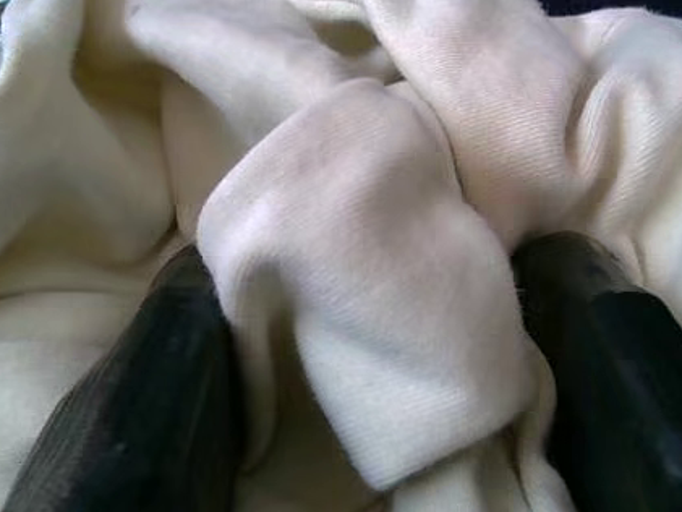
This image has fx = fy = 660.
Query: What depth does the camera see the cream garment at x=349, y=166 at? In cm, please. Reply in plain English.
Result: The camera sees the cream garment at x=349, y=166 at a depth of 6.7 cm.
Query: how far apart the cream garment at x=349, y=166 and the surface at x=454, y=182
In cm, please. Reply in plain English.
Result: A straight line from the cream garment at x=349, y=166 to the surface at x=454, y=182 would be 1.6 cm long.
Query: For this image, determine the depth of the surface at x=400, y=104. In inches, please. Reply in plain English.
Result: Measured from the camera, the surface at x=400, y=104 is 2.9 in away.
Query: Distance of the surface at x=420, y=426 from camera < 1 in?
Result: No.
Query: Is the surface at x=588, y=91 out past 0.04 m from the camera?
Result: Yes.
